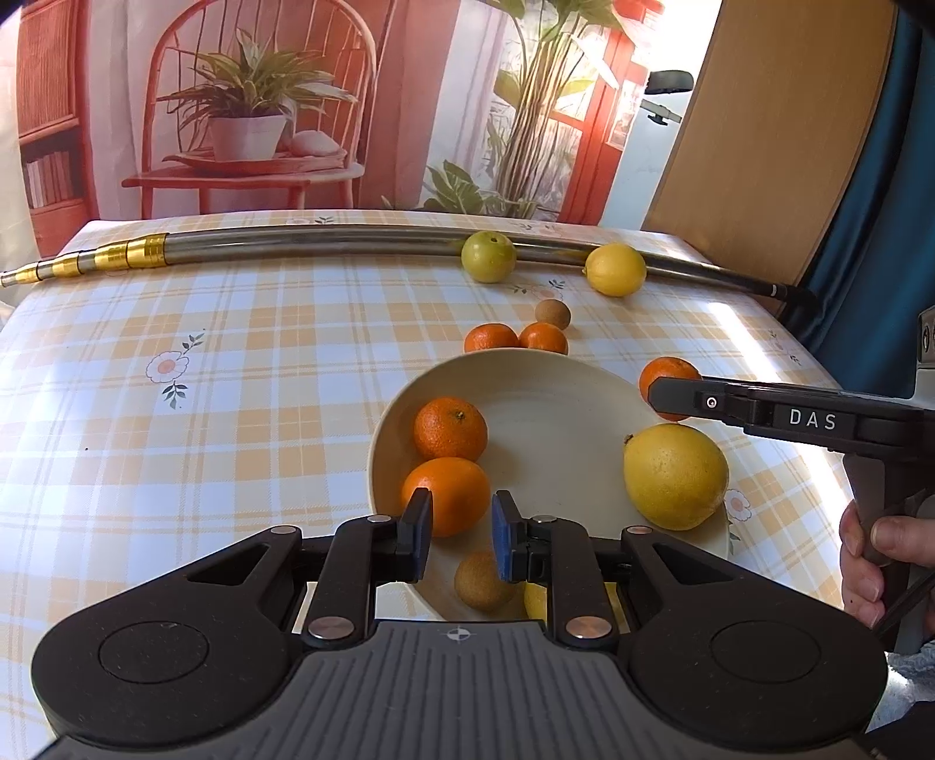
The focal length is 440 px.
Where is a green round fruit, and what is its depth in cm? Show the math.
Position in the image: (488, 254)
Opposite edges: (461, 254), (516, 260)
Size in pixels = sqrt((516 - 461)**2 + (260 - 254)**2) = 55 px
Real size ~ 4.8 cm
Depth = focal length * real size / size in pixels = 440 * 4.8 / 55 = 38.4 cm
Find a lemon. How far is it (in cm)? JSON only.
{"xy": [673, 468], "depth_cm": 20.0}
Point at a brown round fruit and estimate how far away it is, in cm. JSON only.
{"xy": [478, 587], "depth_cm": 17.0}
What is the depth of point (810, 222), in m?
0.525
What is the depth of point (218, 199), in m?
0.656
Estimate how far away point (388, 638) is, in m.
0.058
